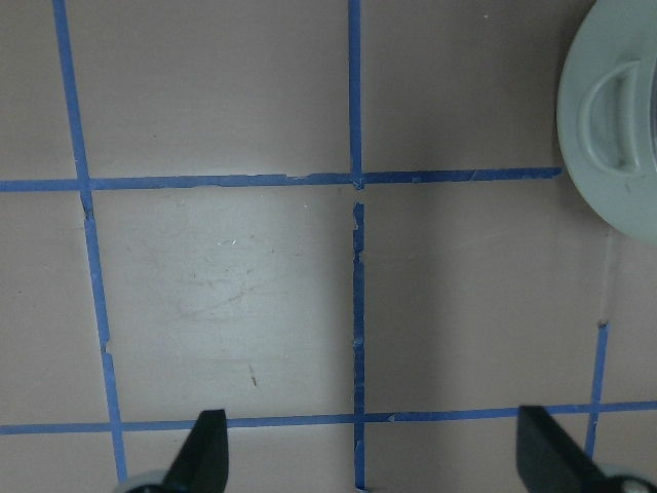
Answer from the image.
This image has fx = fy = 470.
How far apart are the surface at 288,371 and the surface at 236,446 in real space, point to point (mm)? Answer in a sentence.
distance from the surface at 288,371 to the surface at 236,446 is roughly 99 mm
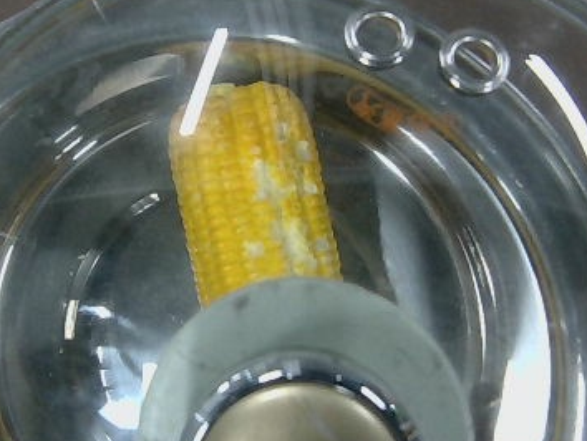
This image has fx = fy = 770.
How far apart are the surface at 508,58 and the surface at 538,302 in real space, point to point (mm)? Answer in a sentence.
distance from the surface at 508,58 to the surface at 538,302 is roughly 78 mm
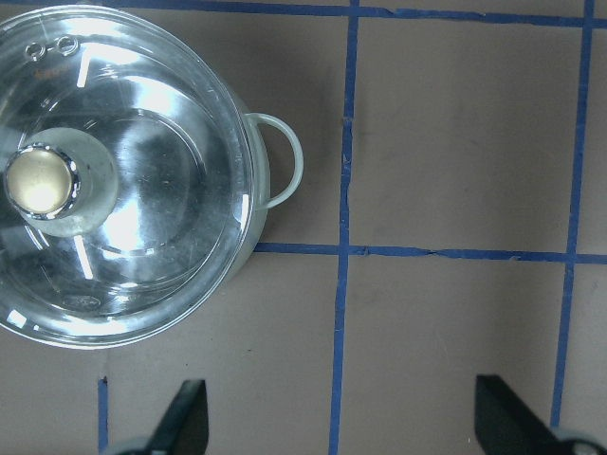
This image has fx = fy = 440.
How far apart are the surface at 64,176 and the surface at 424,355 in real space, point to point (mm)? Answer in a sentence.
distance from the surface at 64,176 to the surface at 424,355 is roughly 375 mm
